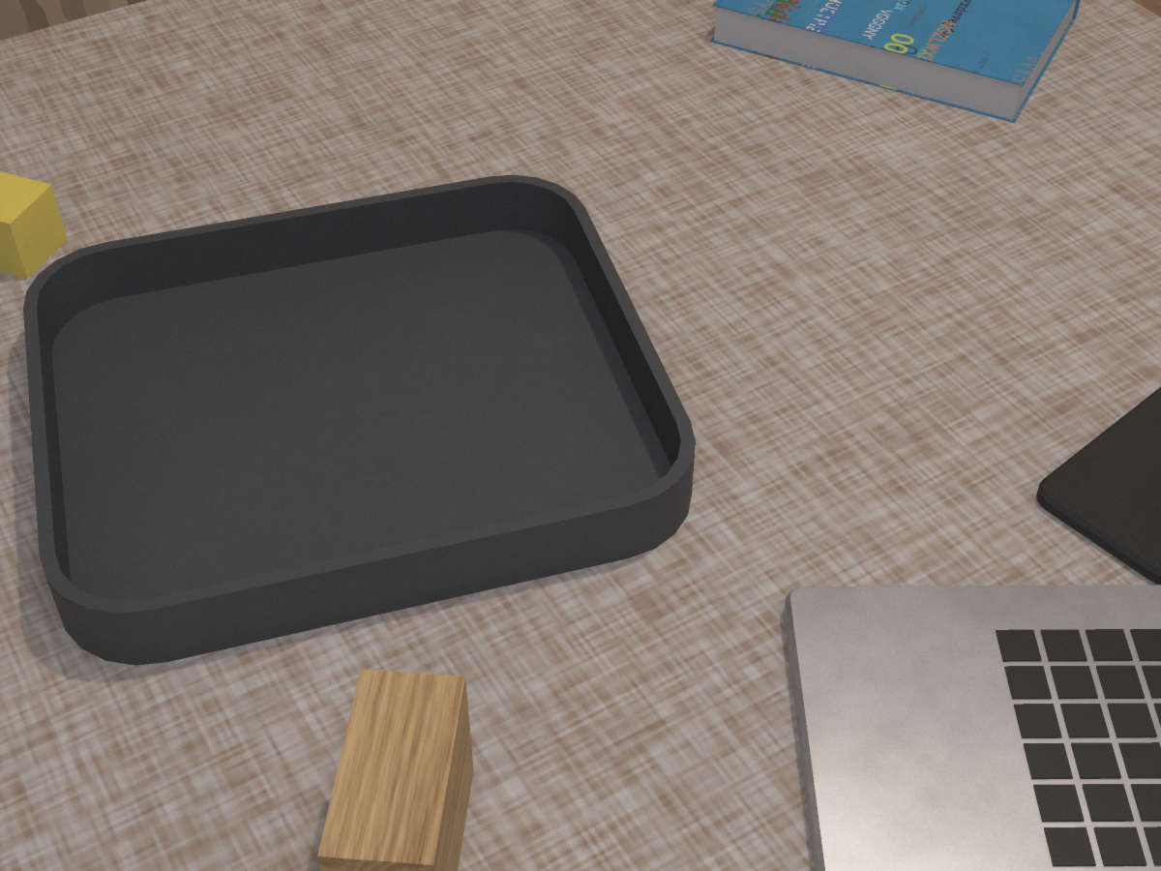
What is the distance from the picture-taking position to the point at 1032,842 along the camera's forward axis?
59.7 centimetres

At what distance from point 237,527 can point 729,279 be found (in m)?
0.300

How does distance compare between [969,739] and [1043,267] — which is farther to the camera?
[1043,267]

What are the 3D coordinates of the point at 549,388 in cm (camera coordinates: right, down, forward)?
(-1.6, -2.3, 78.9)

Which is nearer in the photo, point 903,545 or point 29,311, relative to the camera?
point 903,545

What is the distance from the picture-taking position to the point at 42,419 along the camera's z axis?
727 mm

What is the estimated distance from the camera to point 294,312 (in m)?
0.831

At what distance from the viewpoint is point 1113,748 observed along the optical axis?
2.051 ft

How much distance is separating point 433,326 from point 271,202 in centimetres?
15.1

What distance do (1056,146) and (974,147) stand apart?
1.92 inches

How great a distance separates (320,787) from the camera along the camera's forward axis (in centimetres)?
62.8

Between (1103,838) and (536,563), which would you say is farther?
(536,563)

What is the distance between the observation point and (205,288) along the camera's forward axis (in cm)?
84.5

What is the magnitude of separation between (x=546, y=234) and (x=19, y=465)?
0.999 ft

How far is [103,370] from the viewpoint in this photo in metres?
0.799

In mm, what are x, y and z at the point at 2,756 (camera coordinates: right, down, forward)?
(-234, 130, 639)

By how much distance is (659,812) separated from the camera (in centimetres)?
62.0
